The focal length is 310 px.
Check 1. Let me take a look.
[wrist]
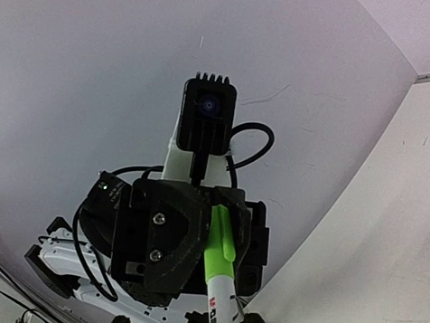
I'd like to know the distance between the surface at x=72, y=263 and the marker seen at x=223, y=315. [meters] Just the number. 0.357
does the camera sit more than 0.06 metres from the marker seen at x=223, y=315 yes
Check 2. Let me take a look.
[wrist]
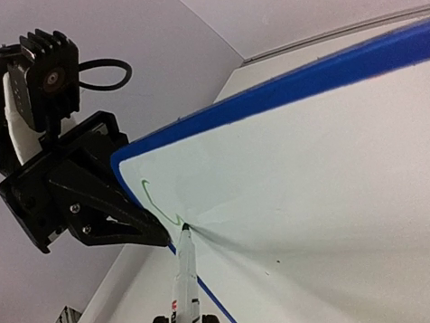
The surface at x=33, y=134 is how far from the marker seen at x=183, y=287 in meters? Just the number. 0.147
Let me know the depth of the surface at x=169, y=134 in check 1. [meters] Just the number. 0.628
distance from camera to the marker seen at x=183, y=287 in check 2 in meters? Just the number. 0.107
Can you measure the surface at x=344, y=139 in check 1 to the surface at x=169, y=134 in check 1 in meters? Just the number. 0.404
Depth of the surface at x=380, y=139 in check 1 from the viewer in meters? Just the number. 0.687
